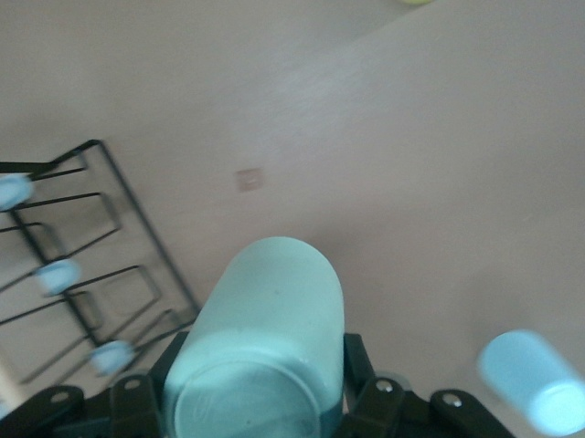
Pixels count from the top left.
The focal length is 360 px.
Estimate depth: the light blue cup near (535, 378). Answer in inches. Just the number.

13.0

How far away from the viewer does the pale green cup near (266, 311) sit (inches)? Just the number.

4.8

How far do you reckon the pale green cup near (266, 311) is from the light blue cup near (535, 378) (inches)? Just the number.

13.3

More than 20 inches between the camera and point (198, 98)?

Nope

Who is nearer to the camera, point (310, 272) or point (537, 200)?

point (310, 272)

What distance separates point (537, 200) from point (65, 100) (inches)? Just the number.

20.3

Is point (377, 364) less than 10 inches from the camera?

Nope

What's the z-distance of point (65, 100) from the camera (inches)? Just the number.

14.8

